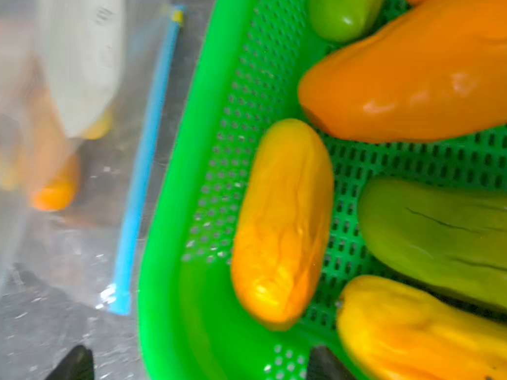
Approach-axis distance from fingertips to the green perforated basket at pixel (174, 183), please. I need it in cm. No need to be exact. The green perforated basket at pixel (174, 183) lies ahead of the gripper tips, along the gripper axis, by 9 cm.
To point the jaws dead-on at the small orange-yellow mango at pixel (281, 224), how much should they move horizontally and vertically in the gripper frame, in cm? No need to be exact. Aligning the claw with the small orange-yellow mango at pixel (281, 224) in the gripper's frame takes 4 cm to the right and 2 cm down.
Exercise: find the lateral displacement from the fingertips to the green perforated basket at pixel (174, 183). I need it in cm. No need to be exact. In the left-right direction, the green perforated basket at pixel (174, 183) is displaced from the claw by 2 cm to the left.
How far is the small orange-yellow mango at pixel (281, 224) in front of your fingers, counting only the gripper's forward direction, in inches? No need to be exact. The fingertips would draw even with the small orange-yellow mango at pixel (281, 224) after a forward move of 4 in.
